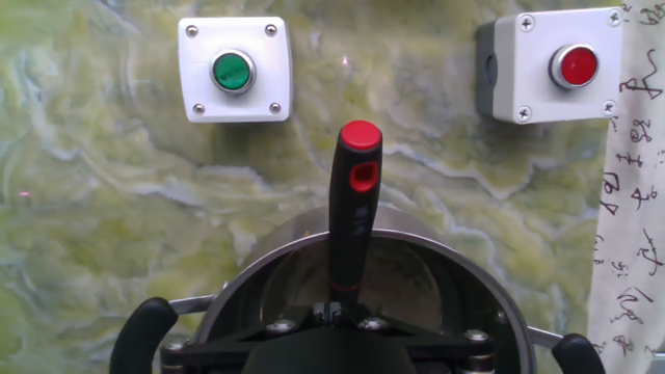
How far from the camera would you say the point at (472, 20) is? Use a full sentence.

The range from the camera to the point at (472, 20) is 390 mm.

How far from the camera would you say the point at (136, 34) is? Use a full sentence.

The range from the camera to the point at (136, 34) is 382 mm.

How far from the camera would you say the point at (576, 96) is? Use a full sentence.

The range from the camera to the point at (576, 96) is 324 mm.

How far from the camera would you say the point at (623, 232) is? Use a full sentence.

The range from the camera to the point at (623, 232) is 436 mm.

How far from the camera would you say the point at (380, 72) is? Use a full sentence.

The range from the camera to the point at (380, 72) is 397 mm.

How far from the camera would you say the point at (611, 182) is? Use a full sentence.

The range from the camera to the point at (611, 182) is 425 mm.

